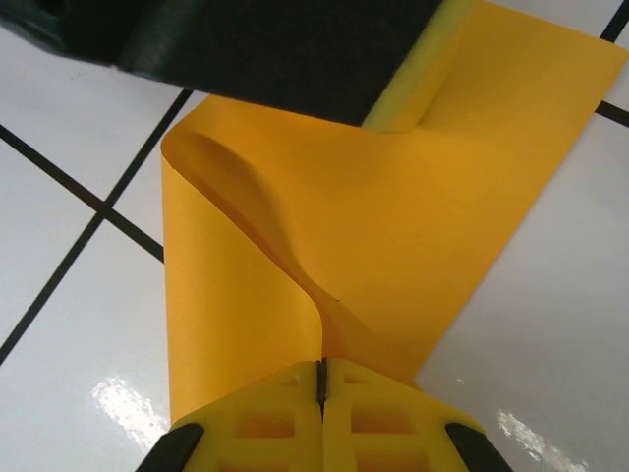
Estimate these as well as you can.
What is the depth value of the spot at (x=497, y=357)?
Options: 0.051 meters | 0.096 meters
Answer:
0.096 meters
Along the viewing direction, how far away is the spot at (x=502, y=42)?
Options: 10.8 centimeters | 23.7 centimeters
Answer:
10.8 centimeters
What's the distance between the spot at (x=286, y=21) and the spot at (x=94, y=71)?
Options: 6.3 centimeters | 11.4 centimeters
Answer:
11.4 centimeters
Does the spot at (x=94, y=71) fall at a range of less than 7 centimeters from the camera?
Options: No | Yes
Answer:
No
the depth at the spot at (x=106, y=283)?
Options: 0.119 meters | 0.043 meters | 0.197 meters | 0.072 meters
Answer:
0.119 meters
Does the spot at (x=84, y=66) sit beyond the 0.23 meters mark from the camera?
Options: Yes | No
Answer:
No
